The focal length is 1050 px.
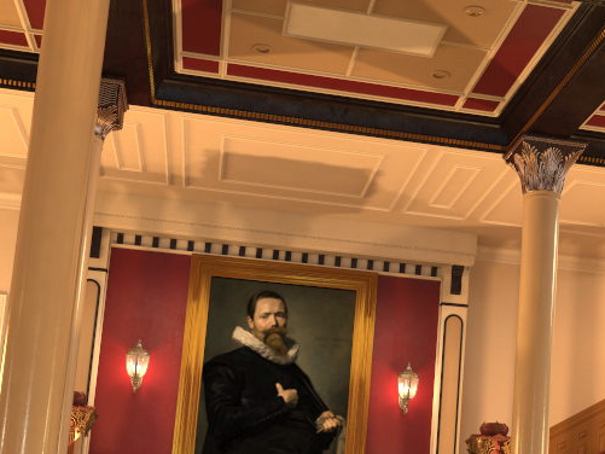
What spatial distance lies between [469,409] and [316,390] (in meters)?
2.22

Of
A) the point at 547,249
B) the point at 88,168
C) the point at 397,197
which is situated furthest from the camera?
the point at 397,197

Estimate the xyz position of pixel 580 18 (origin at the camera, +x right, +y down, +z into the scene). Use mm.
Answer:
(2172, -1631, 8391)

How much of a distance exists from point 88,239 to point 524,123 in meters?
4.10

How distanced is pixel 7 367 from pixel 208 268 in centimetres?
850

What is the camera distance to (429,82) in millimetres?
9900

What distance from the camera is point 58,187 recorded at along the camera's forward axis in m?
6.22

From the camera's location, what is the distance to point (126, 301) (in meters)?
14.3

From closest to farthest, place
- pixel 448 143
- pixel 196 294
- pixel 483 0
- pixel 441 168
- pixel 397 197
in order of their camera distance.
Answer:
pixel 483 0, pixel 448 143, pixel 441 168, pixel 397 197, pixel 196 294

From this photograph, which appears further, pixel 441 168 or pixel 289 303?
pixel 289 303

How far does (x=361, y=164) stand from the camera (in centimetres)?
1244

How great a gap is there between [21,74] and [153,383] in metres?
5.12

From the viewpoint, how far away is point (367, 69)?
9766 millimetres

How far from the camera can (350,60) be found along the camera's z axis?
9.63m

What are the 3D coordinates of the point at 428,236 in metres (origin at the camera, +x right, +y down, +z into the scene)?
(1.74, 0.12, 14.53)

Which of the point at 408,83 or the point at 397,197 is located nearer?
the point at 408,83

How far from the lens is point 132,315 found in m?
14.2

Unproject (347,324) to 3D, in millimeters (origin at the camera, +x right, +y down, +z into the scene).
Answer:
(637, 1330, 14448)

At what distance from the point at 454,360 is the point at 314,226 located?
8.77ft

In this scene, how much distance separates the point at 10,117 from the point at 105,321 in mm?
3220

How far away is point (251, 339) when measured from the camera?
14.3m

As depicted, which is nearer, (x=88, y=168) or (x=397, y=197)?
(x=88, y=168)

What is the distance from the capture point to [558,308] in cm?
1509
